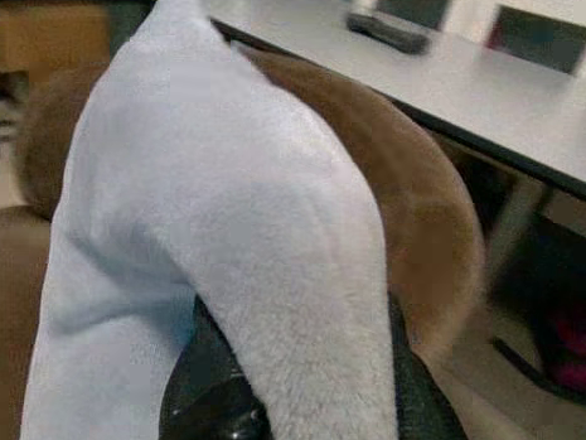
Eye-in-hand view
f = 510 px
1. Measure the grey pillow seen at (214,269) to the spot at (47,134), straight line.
0.855 m.
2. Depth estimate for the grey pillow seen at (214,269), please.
0.065 m.
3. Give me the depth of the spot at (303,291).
0.060 m.
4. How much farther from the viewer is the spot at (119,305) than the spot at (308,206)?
0.042 m.
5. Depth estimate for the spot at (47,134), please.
0.809 m.
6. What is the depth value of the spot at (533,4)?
1.169 m.
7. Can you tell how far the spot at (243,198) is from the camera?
0.066 m.
